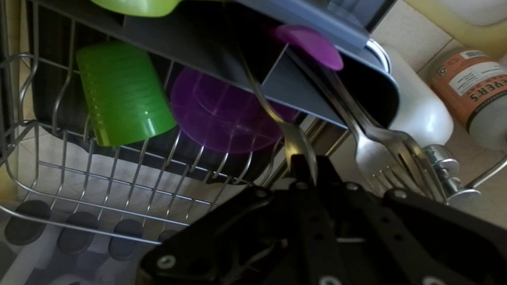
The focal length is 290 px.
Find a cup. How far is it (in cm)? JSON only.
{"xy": [123, 93], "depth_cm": 25.0}
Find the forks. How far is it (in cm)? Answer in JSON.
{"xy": [372, 154], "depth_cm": 22.6}
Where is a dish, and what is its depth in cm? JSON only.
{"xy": [222, 118], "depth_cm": 34.5}
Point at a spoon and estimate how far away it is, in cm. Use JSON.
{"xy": [297, 144], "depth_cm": 16.8}
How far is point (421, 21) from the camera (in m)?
0.33
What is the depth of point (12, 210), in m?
0.36
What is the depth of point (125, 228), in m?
0.41
